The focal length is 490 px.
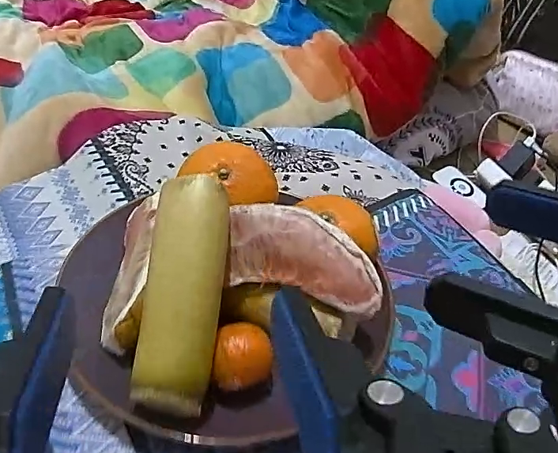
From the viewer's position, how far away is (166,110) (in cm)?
52.3

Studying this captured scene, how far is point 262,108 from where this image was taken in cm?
57.6

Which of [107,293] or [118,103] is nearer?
[107,293]

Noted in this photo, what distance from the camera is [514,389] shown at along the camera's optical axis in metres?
0.262

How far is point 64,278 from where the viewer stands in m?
0.263

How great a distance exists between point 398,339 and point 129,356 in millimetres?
157

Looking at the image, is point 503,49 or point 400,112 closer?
point 400,112

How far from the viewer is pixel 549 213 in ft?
0.498

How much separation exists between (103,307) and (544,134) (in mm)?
927

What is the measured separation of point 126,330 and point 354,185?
217 mm

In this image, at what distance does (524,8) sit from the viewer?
3.139 ft

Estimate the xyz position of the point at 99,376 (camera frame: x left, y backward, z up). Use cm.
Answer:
(8.5, -22.2, -7.6)

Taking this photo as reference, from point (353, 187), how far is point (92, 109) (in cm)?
25.9

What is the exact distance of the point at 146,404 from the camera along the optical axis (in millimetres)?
198

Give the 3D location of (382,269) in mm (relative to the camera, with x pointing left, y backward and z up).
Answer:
(-64, -294, -26)

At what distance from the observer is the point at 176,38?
632mm

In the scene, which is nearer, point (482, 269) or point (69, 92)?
point (482, 269)

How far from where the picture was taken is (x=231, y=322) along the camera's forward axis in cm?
25.5

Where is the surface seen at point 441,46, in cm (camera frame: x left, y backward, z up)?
(-23.6, -62.2, 24.0)

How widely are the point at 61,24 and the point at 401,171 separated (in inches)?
24.12

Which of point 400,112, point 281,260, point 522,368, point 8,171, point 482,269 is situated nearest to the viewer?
point 522,368

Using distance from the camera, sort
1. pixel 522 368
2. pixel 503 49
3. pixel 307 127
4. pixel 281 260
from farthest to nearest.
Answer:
pixel 503 49 → pixel 307 127 → pixel 281 260 → pixel 522 368

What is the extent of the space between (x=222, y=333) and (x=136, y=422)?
0.193ft
